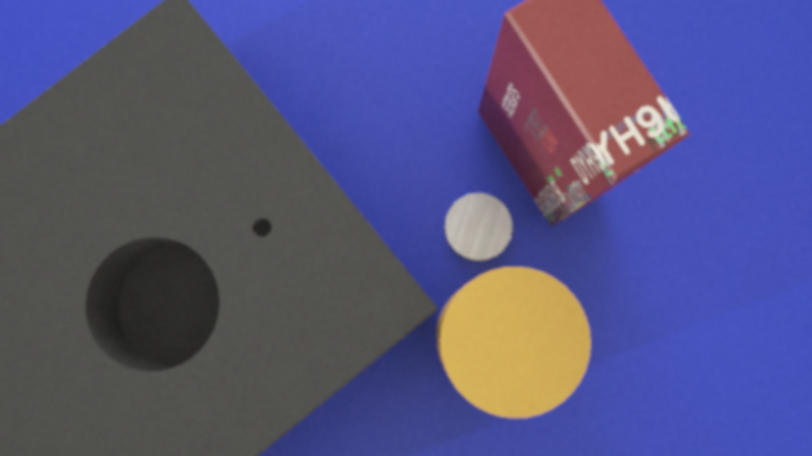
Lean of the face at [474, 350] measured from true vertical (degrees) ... 90
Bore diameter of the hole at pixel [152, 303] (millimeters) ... 34
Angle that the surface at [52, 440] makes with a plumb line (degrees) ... 90
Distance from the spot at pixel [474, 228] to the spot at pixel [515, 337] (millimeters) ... 64
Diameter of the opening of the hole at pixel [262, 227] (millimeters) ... 5
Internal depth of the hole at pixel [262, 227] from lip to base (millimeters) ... 4
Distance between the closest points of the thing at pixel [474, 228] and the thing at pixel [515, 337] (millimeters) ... 6
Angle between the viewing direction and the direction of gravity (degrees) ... 6
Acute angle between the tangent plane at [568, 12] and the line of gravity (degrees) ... 90
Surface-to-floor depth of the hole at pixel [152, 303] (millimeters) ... 23
